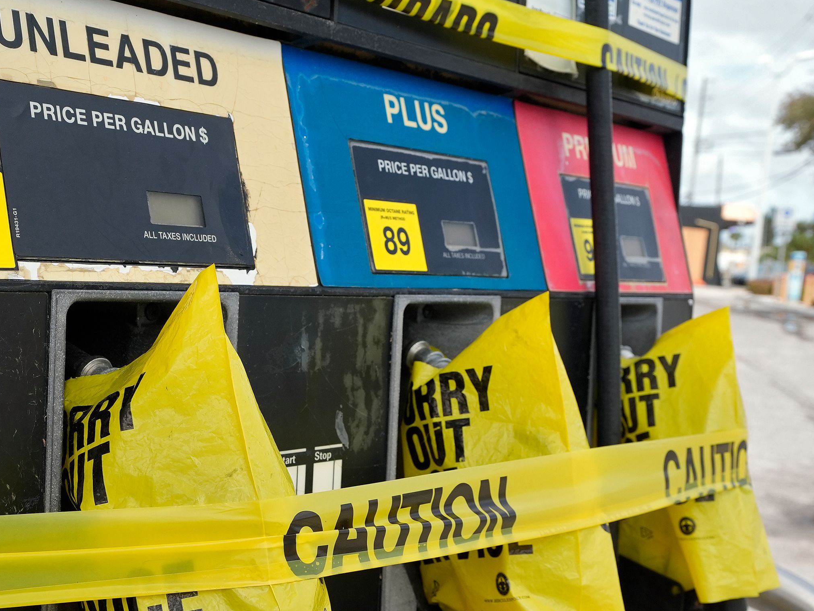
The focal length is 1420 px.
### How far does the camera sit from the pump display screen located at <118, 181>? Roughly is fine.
99 centimetres

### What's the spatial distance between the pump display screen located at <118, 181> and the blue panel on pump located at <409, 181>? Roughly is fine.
32 centimetres

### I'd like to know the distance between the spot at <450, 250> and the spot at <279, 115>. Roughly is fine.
23 centimetres

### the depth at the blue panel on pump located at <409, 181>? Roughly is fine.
122 centimetres

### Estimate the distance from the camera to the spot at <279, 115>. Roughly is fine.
112 centimetres

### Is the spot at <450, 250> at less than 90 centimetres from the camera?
nope

